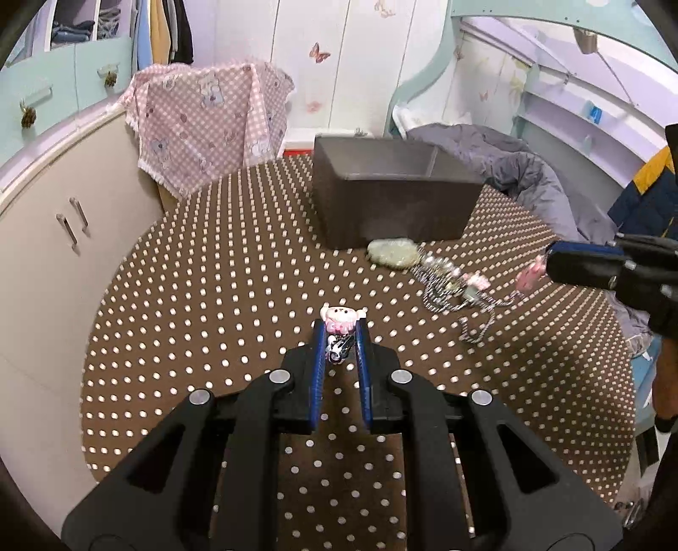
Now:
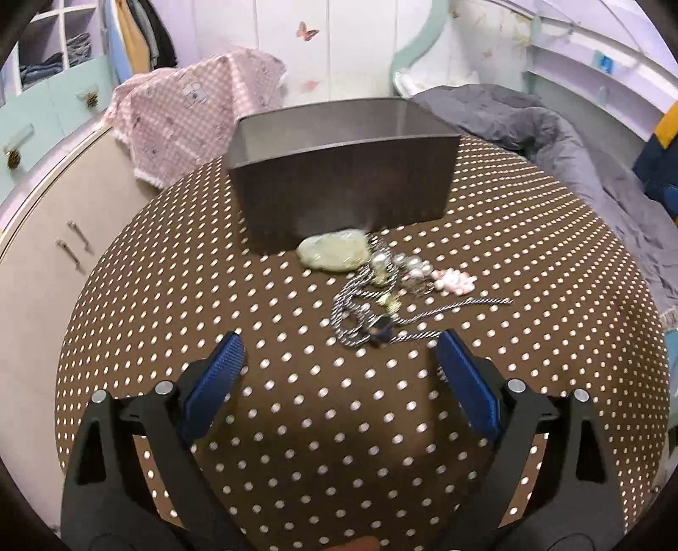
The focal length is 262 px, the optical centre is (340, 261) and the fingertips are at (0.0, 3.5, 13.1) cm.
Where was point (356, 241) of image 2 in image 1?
[410, 247]
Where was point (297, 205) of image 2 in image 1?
[366, 216]
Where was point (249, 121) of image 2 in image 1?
[322, 143]
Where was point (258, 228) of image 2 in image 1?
[334, 229]
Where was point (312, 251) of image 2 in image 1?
[380, 251]
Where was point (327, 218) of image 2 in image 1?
[383, 228]
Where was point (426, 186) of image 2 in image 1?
[455, 215]
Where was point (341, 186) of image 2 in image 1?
[399, 207]
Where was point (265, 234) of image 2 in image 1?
[338, 234]
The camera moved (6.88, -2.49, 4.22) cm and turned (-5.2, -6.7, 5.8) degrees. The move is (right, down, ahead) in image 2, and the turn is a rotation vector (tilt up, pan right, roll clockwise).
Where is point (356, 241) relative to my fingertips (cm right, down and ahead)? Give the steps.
In image 1: (410, 247)
Lens distortion: small
With the camera's turn undone = (410, 247) rotated by (5.2, 6.7, -5.8) degrees = (442, 213)
Parallax in x = 442 - 356 = 86 px
Pixels from centre = 442 - 340 = 102 px
Depth = (focal length * move right - pixels from centre * move ahead) / parallax = (262 * 6.88 - 102 * 4.22) / 86 = (1802.56 - 430.44) / 86 = 1372.12 / 86 = 16.0 cm
Right of the camera = (x - centre x) * depth / focal length = (356 - 340) * 16.0 / 262 = 1.0 cm
Down from the camera = (y - centre y) * depth / focal length = (241 - 261) * 16.0 / 262 = -1.2 cm
Offset = (right, down, depth) - fingertips = (1.0, -1.2, 16.0) - (0.0, 3.5, 13.1) = (1.0, -4.7, 2.9) cm
Between the fingers? no
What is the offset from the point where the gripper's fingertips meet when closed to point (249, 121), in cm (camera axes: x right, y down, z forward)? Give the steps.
In image 1: (322, 143)
Lens distortion: too large to triangulate
Depth ~ 17.4 cm
Right of the camera ~ -7.1 cm
Down from the camera ~ -10.9 cm
Offset = (right, down, depth) - fingertips = (-7.1, -10.9, 17.4) - (0.0, 3.5, 13.1) = (-7.1, -14.4, 4.3) cm
Between the fingers? no
